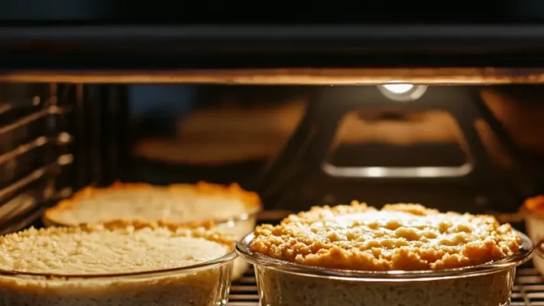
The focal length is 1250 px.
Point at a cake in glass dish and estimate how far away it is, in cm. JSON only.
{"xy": [386, 271], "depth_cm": 79.0}
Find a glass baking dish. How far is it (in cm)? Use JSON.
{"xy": [385, 297], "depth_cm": 80.5}
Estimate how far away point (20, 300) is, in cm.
80.7
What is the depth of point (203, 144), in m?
1.031
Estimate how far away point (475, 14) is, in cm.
69.3
